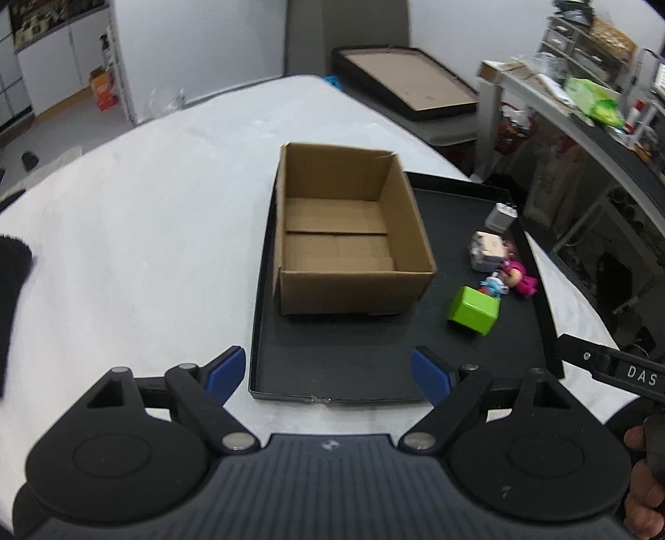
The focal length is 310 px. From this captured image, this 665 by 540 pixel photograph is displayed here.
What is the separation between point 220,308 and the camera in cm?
35.0

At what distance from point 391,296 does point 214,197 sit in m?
0.312

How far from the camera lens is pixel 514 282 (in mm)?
395

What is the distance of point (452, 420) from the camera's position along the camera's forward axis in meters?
0.066

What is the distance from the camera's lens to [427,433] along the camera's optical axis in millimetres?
62

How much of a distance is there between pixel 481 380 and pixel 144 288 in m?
0.392

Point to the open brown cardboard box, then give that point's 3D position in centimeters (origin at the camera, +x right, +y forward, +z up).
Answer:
[345, 237], at (2.2, 41.1, 5.3)

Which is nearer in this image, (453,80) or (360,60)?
(360,60)

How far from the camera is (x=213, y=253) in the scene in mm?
391

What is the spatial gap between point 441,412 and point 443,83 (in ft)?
3.553

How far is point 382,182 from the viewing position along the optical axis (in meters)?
0.423

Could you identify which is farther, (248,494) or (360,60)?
(360,60)

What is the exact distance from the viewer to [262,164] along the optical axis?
0.503m

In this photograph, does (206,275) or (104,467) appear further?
(206,275)

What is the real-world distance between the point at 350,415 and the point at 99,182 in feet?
1.928

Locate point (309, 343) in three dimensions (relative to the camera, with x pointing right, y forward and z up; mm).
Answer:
(-22, 338, -74)

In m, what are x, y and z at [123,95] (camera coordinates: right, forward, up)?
(-1.128, 1.196, 0.993)

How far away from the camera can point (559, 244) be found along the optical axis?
70.0cm
